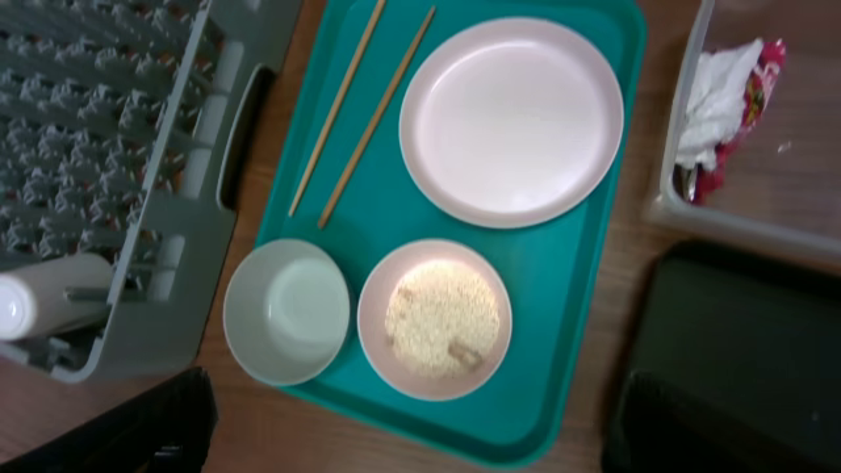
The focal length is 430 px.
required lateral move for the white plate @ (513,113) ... Right.
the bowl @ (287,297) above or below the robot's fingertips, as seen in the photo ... Above.
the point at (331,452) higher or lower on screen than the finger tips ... Lower.
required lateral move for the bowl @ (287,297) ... Left.
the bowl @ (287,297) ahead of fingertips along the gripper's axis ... 11 inches.
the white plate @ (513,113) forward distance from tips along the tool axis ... 12 inches.
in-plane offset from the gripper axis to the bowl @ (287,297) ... Left by 5 inches; down by 6 inches.
